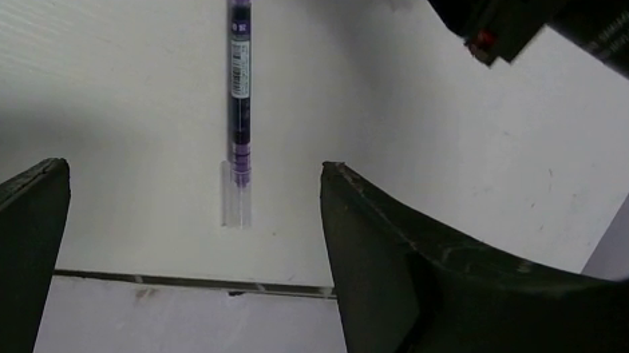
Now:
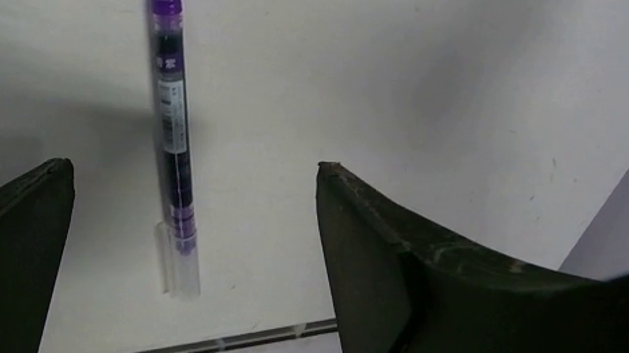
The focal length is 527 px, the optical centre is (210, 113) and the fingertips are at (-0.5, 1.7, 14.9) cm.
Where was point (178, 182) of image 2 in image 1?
[240, 122]
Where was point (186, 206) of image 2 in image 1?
[245, 144]
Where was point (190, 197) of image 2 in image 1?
[248, 137]
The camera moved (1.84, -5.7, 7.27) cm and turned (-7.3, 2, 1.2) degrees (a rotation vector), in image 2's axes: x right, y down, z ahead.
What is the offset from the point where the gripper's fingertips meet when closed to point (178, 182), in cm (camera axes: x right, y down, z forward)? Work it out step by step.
In image 1: (240, 122)
Lens distortion: small
Without the rotation = (240, 122) rotated by (7.3, -2, -1.2) degrees = (221, 54)
Disparity in y = 54 - 182 = -128 px
Pixels from centre = 54 - 113 = -59 px
Depth = (focal length · move down - pixels from centre · move ahead) / disparity = (527 · (-5.7) - (-59) · 7.27) / (-128) = (-3003.9 - (-428.93)) / (-128) = -2574.97 / (-128) = 20.1 cm
Right of the camera = (x - centre x) · depth / focal length = (178 - 210) · 20.1 / 527 = -1.2 cm
Down from the camera = (y - centre y) · depth / focal length = (182 - 113) · 20.1 / 527 = 2.6 cm
Offset = (right, down, depth) - fingertips = (-1.2, 2.6, 20.1) - (-0.5, 1.7, 14.9) = (-0.7, 0.9, 5.2) cm
Between the fingers? no
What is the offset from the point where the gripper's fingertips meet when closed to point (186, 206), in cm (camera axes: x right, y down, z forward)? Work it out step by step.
In image 1: (245, 144)
Lens distortion: small
Without the rotation = (245, 144) rotated by (7.3, -2, -1.2) degrees = (226, 76)
Disparity in y = 76 - 206 = -130 px
Pixels from centre = 76 - 113 = -37 px
Depth = (focal length · move down - pixels from centre · move ahead) / disparity = (527 · (-5.7) - (-37) · 7.27) / (-130) = (-3003.9 - (-268.99)) / (-130) = -2734.91 / (-130) = 21.0 cm
Right of the camera = (x - centre x) · depth / focal length = (186 - 210) · 21.0 / 527 = -1.0 cm
Down from the camera = (y - centre y) · depth / focal length = (206 - 113) · 21.0 / 527 = 3.7 cm
Offset = (right, down, depth) - fingertips = (-1.0, 3.7, 21.0) - (-0.5, 1.7, 14.9) = (-0.5, 2.0, 6.1) cm
Between the fingers? no
